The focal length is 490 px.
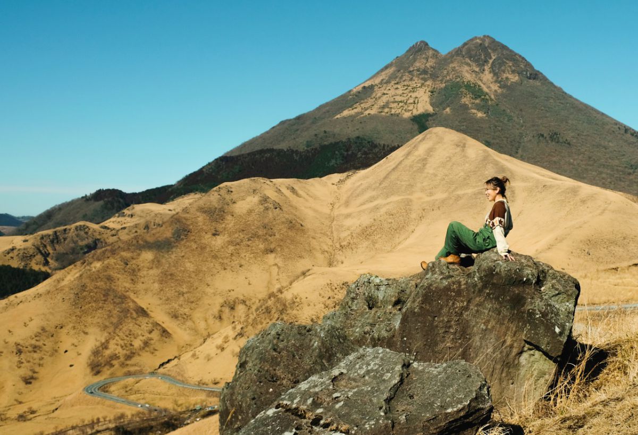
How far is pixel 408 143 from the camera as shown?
7169 centimetres

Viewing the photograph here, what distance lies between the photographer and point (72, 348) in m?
37.4

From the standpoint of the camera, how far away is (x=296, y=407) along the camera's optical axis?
443cm

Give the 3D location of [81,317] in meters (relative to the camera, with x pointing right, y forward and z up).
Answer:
(-19.50, 40.00, -8.19)

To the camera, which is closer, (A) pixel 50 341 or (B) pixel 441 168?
(A) pixel 50 341

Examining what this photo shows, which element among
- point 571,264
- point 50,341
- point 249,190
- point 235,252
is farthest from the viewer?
point 249,190

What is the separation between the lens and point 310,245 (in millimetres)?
50844

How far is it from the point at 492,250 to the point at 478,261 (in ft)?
0.77

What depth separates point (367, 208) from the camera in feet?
187

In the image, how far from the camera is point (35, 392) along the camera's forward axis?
33000 mm

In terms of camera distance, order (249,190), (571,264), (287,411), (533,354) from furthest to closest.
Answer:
1. (249,190)
2. (571,264)
3. (533,354)
4. (287,411)

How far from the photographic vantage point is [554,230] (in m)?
36.5

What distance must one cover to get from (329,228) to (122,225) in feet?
133

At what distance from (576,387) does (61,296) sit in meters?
44.6

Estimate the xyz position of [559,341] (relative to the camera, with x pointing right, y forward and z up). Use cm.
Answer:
(270, 548, -139)

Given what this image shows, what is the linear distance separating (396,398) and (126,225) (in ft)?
261

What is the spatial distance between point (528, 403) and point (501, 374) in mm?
423

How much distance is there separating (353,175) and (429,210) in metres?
25.2

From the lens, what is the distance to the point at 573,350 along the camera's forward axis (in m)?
6.16

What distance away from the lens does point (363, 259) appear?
150ft

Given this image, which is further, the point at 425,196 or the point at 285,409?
the point at 425,196

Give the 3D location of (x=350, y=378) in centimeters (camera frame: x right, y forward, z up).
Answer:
(31, 473, -157)

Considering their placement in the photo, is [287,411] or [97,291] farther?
[97,291]
